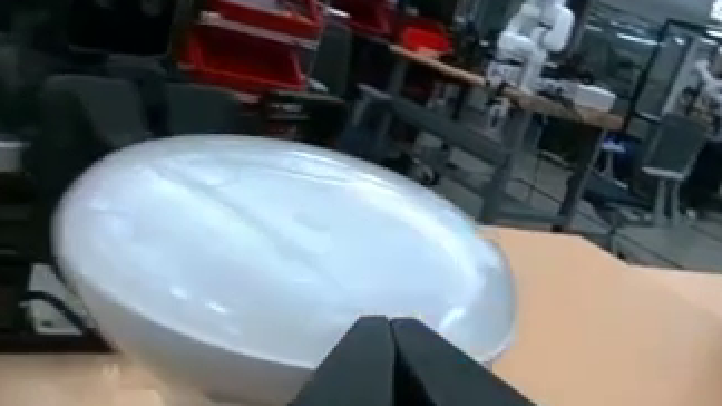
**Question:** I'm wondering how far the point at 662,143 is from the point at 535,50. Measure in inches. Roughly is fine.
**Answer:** 65

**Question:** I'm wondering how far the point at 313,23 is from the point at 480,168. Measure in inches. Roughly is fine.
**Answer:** 48

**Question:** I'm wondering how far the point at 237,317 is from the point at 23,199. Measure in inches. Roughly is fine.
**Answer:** 6

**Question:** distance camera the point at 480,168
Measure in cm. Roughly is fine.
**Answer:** 395

